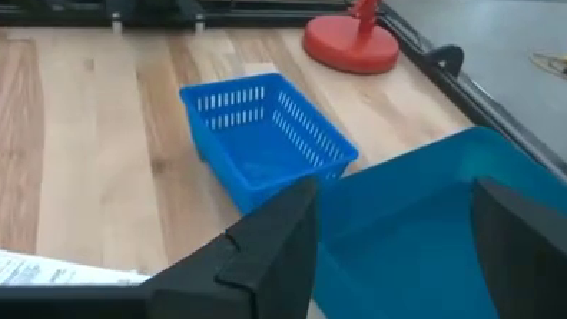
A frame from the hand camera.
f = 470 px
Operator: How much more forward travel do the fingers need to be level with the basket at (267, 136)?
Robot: 36.8 centimetres
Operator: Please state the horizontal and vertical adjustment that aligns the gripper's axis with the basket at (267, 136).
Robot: left: 10.4 centimetres / down: 14.6 centimetres
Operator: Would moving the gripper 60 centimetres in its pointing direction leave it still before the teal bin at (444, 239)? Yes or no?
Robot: no
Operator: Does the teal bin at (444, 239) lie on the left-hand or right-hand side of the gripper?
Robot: right
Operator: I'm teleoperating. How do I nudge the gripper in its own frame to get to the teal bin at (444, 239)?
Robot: right: 7.6 centimetres / down: 21.2 centimetres / forward: 27.5 centimetres
